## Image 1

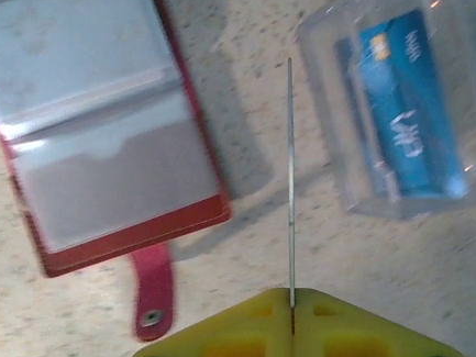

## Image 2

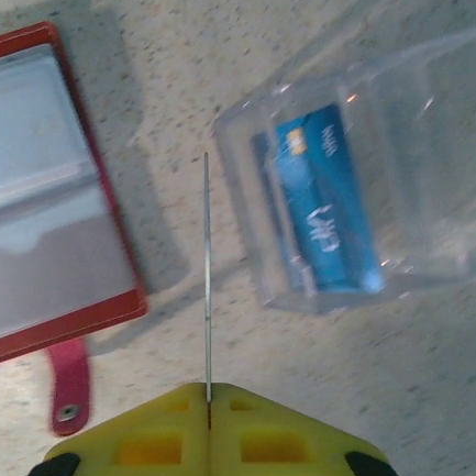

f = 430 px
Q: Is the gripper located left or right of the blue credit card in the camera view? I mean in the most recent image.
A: left
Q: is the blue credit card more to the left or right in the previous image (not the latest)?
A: right
